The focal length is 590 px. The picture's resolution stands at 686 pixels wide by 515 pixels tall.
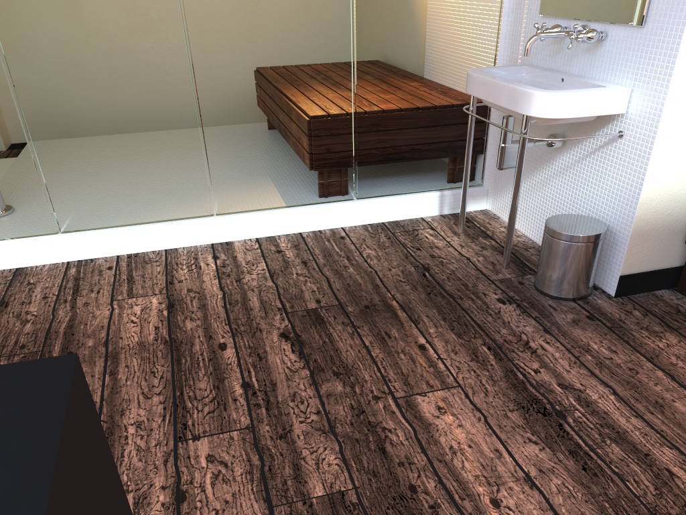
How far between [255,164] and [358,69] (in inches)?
24.6

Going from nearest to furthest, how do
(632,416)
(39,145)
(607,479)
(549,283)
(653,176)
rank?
(607,479), (632,416), (653,176), (549,283), (39,145)

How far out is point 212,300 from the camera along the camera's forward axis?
2.33 metres

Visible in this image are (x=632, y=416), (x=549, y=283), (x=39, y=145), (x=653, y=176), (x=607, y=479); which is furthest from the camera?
(x=39, y=145)

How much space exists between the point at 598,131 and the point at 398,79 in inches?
36.2

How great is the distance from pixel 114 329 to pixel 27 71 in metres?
1.06

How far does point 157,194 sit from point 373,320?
1182mm

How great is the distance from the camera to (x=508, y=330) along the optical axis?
2094 mm

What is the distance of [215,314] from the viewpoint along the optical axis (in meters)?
2.23

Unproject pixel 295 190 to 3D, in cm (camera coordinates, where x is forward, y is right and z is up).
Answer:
(282, -22, 43)

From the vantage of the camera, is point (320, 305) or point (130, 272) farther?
point (130, 272)

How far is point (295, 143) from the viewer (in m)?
2.71

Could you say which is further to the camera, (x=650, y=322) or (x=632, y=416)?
(x=650, y=322)

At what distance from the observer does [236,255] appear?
8.84 ft

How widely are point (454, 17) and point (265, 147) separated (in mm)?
1017

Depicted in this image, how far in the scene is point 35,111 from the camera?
7.73 feet

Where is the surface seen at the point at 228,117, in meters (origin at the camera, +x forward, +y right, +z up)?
(2.57, -0.50, 0.71)

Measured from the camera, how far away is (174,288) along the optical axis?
242 cm

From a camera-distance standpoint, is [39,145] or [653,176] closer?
[653,176]

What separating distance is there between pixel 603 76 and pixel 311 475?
5.65ft

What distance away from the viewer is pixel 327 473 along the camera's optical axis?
153cm

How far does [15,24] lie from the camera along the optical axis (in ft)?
7.23

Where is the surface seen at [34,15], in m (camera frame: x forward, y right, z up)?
(2.21, -1.15, 0.99)
